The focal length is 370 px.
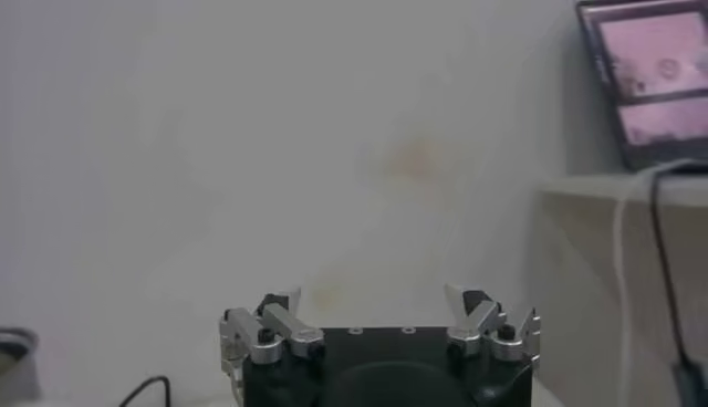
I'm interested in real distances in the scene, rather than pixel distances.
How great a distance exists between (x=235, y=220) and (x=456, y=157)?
0.352 m

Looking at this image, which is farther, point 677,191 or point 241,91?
point 241,91

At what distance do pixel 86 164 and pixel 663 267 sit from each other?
724 mm

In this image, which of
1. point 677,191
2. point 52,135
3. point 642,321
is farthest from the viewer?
point 642,321

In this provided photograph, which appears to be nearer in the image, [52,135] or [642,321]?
[52,135]

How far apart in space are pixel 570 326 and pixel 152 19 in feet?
2.653

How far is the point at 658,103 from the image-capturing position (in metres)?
0.520

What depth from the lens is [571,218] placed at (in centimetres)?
59.1

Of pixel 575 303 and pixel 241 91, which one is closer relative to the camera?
pixel 241 91

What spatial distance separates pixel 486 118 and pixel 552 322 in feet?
1.160

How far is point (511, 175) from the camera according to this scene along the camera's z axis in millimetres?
579

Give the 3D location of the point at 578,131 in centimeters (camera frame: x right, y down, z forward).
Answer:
(35.7, -12.8, 58.4)

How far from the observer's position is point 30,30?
1.664 feet

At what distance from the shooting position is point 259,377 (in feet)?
0.441

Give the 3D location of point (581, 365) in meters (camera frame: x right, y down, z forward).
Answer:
(0.381, 0.263, 0.612)

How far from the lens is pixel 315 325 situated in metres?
0.566

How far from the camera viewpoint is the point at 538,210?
58.7cm

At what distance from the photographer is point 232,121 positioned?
53.5cm

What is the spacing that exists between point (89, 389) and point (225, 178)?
0.378 metres

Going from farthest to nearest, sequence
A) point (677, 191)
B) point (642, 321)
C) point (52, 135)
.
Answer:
point (642, 321), point (52, 135), point (677, 191)

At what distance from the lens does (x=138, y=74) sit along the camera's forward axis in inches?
20.53

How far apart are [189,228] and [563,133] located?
23.68 inches

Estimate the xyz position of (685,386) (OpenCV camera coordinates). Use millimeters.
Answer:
(298, 160, 329)
